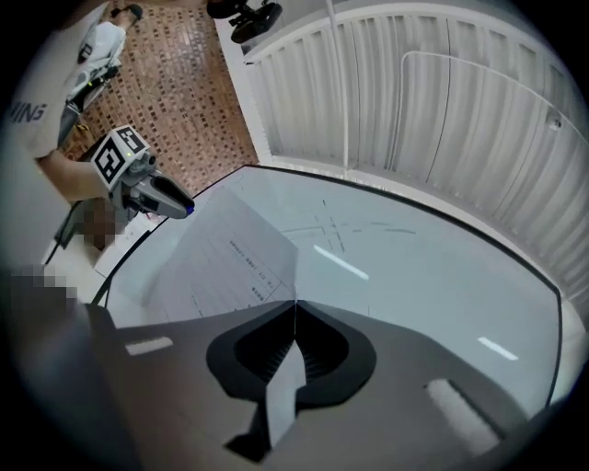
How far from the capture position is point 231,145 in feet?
4.900

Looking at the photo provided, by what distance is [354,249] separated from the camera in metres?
0.197

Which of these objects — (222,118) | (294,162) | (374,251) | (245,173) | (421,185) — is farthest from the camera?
(294,162)

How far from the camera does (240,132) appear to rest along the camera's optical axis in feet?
4.853

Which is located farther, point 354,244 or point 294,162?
point 294,162

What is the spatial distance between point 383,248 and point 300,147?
1968mm

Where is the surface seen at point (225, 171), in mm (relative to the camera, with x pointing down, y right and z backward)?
(-806, -907, -1611)

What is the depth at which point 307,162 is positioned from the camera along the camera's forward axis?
1629mm

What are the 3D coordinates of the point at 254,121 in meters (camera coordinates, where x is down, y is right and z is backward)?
(-1.489, -0.550, -1.522)

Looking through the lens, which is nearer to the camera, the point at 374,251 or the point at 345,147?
the point at 374,251

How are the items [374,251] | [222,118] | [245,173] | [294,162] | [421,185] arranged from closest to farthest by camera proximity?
[374,251]
[245,173]
[421,185]
[222,118]
[294,162]

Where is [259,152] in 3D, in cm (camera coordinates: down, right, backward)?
(-117.5, -51.6, -181.0)

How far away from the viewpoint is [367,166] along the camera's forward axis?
125.3cm

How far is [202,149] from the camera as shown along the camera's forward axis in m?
1.277

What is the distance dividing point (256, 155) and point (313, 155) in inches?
32.01

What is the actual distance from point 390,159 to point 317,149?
0.871 m

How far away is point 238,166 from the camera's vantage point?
1702 mm

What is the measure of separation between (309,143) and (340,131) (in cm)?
48.5

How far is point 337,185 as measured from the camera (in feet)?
1.017

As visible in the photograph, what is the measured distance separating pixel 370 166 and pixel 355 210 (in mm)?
1342

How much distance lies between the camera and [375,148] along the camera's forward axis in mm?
1098

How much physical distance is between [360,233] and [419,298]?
0.126 metres

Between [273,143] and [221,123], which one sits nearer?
[221,123]
